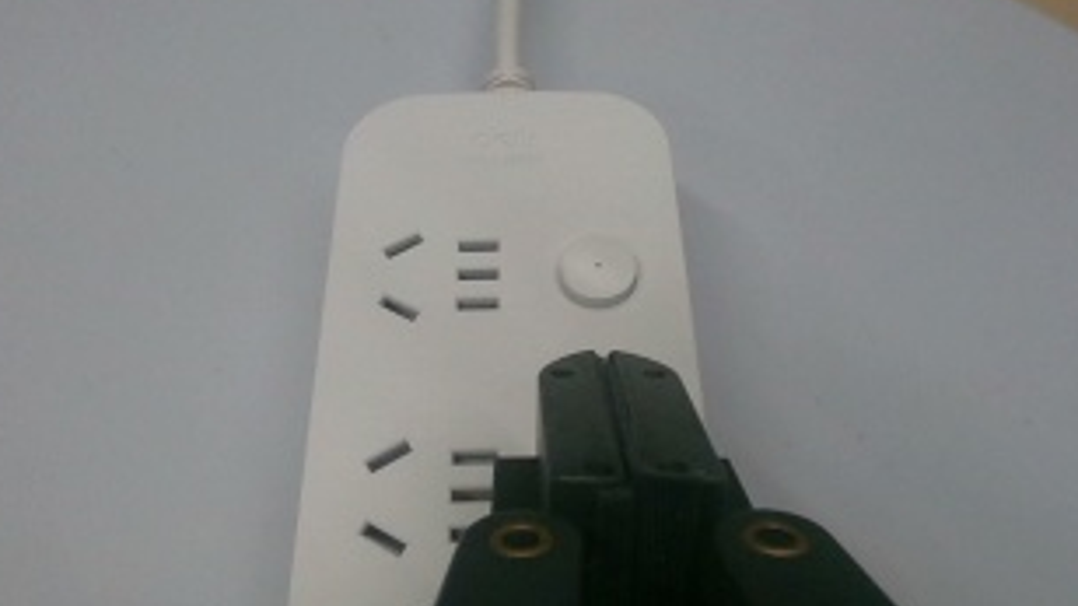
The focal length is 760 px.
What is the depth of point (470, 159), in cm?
15.3
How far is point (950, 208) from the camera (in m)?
0.19
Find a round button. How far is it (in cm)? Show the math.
Pixel: (596, 264)
Endpoints: (558, 271), (638, 271)
Size in pixels = 638 - 558 = 80 px
True size ≈ 1.5 cm
Depth = focal length · true size / size in pixels = 760 · 1.5 / 80 = 14.2 cm
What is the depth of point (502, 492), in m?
0.09
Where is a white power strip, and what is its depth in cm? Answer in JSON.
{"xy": [509, 267], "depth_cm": 14.2}
